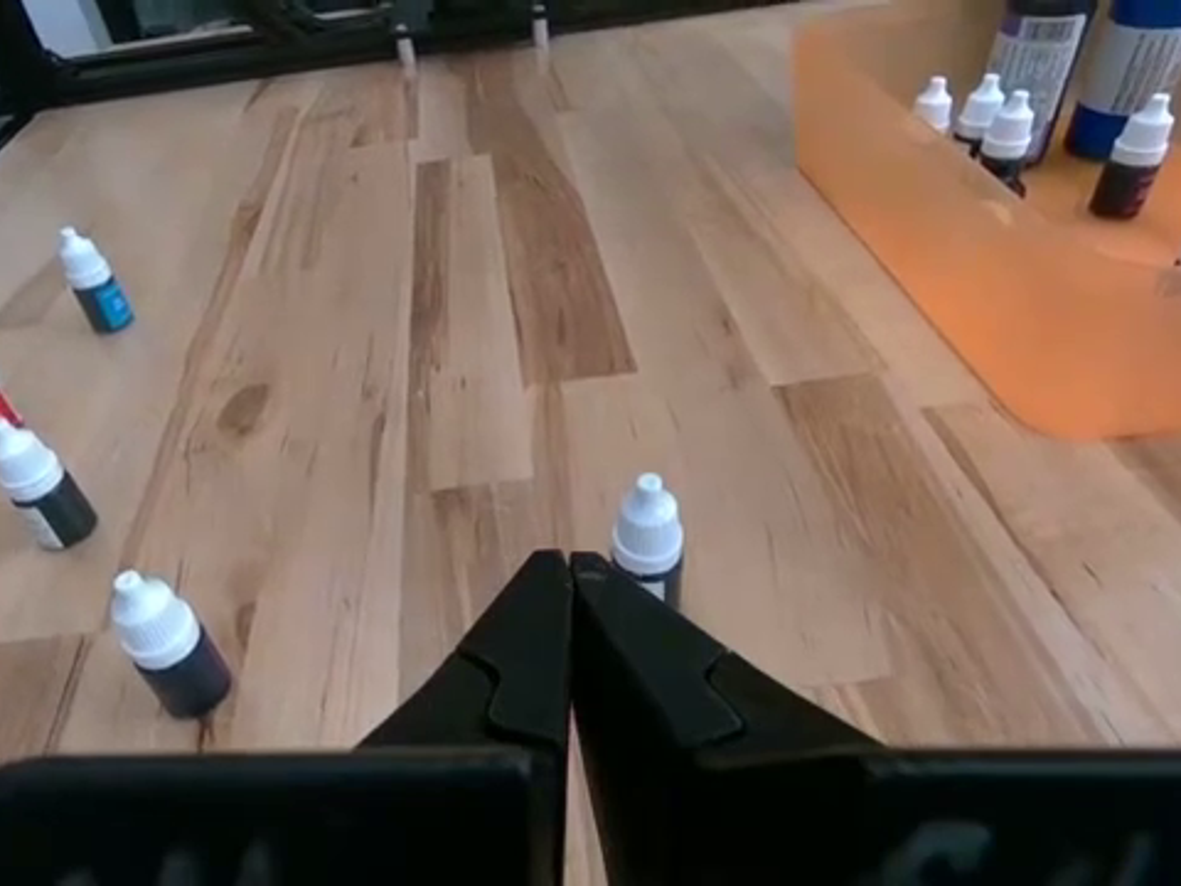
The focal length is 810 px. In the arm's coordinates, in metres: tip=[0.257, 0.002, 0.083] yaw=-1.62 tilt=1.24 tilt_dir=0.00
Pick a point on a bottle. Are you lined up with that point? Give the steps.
Bottle: at (648, 532)
Where the gripper would land if lowered straight down: (602, 885)
Error right in the picture ~ 0.020 m
Error up in the picture ~ 0.065 m
Picture right, in the arm's axes = (cos(yaw), sin(yaw)) = (cos(-1.62), sin(-1.62)) = (-0.049, -0.999)
Picture up, in the arm's axes = (-sin(yaw), cos(yaw)) = (0.999, -0.049)
Move = error right * picture right + error up * picture up = 0.020 * (-0.049, -0.999) + 0.065 * (0.999, -0.049) = (0.064, -0.023) m
New position = tip + move = (0.257, 0.002) + (0.064, -0.023) = (0.321, -0.021) m
Distance to move = sqrt(0.064**2 + (-0.023)**2) = 0.068 m
Lined up (within 0.02 m)? 0.068 >= 0.02, so no
